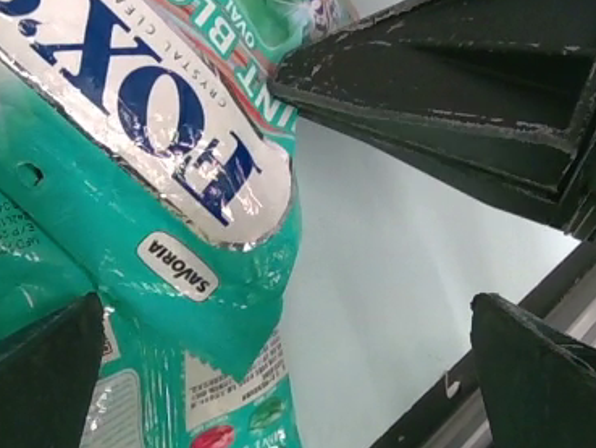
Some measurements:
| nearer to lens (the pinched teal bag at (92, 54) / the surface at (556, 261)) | The pinched teal bag at (92, 54). |
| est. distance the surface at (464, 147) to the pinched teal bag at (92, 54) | 0.091 meters. |
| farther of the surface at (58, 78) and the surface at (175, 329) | The surface at (175, 329). |
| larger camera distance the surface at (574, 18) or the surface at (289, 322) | The surface at (289, 322). |
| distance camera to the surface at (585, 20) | 0.153 meters. |
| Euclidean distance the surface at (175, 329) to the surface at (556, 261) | 0.258 meters. |
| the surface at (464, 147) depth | 0.160 meters. |
